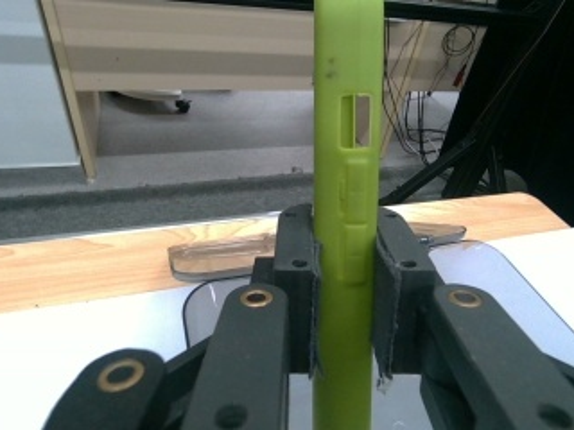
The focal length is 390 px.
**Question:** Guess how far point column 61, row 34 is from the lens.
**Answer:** 1085 millimeters.

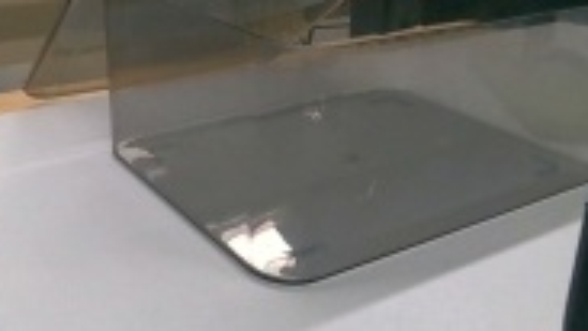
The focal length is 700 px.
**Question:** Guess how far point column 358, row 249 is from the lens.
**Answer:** 295 millimeters.

